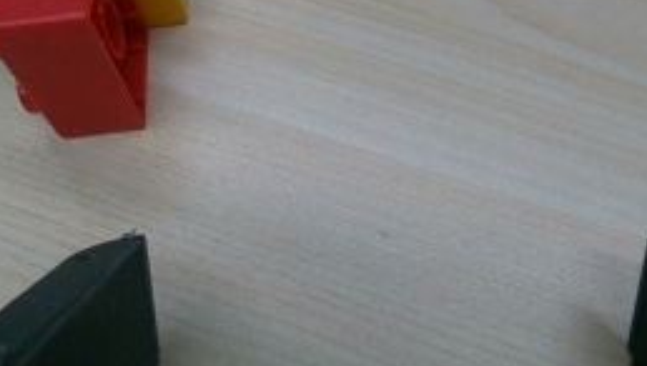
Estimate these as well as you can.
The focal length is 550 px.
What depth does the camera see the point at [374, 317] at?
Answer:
Close to 10.1 centimetres.
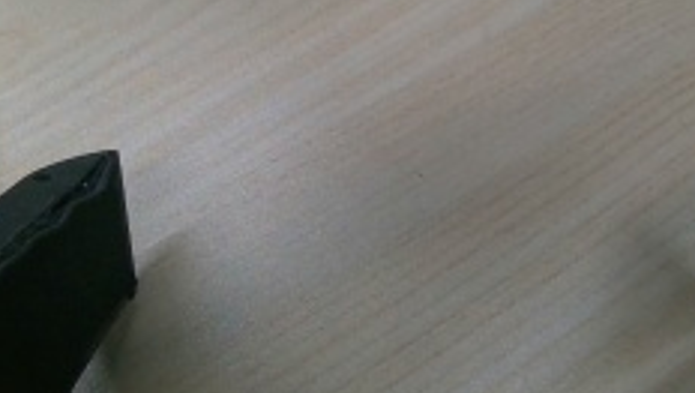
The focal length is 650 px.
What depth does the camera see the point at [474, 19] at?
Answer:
Close to 12.3 centimetres.
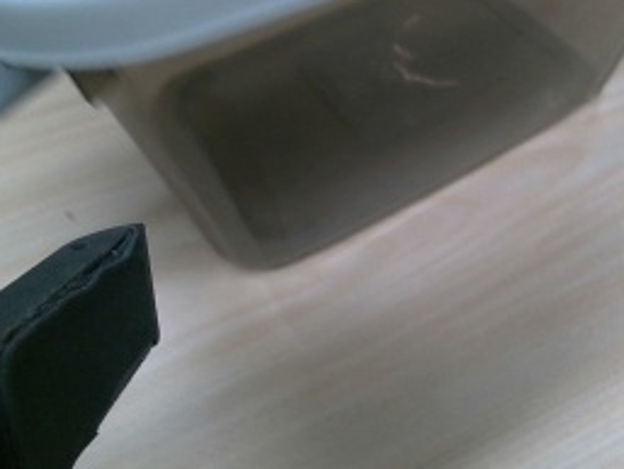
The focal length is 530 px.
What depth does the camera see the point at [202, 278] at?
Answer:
Close to 20.9 centimetres.
